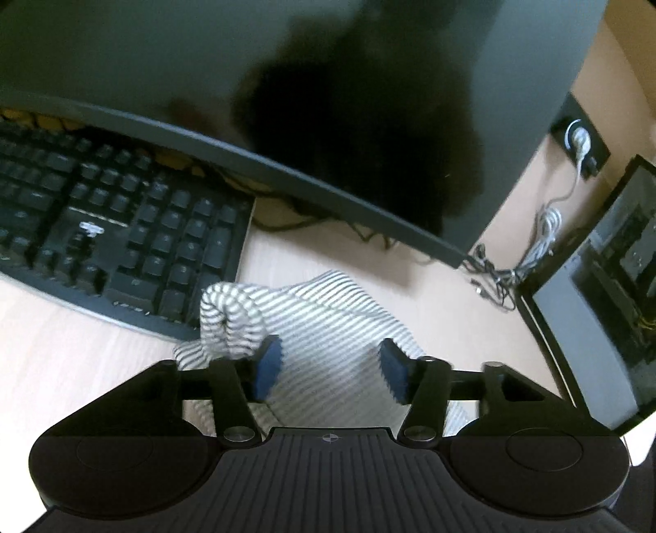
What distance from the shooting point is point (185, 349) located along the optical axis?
17.2 cm

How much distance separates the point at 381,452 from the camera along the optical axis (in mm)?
56

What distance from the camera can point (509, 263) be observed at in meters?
0.565

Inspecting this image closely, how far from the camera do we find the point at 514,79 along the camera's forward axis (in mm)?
166

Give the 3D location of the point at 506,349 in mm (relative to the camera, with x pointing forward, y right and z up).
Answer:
(400, 272, -117)

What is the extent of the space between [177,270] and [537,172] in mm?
561

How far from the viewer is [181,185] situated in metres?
0.212

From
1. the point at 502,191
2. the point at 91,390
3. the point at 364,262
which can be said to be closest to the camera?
the point at 91,390

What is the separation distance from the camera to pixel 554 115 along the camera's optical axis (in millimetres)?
182

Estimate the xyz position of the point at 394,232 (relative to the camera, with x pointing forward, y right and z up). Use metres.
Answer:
(0.242, 0.053, 0.032)

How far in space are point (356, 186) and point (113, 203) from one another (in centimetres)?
17.9

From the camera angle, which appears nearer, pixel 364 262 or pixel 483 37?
pixel 483 37

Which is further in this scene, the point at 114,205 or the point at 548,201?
the point at 548,201

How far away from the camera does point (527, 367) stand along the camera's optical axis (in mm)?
399

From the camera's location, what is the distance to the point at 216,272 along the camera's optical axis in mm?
197

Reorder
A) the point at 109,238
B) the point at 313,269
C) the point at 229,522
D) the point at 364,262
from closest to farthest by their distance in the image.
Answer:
the point at 229,522 < the point at 109,238 < the point at 313,269 < the point at 364,262

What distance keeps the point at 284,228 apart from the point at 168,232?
0.523 ft

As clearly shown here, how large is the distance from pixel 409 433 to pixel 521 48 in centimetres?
25.8

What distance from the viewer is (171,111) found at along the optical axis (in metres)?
0.169

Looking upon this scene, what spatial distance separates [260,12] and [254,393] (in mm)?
204

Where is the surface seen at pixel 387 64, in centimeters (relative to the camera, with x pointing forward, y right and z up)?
(16.4, 3.9, 13.5)

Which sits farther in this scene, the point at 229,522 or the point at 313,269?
the point at 313,269

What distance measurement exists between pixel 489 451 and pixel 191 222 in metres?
0.212
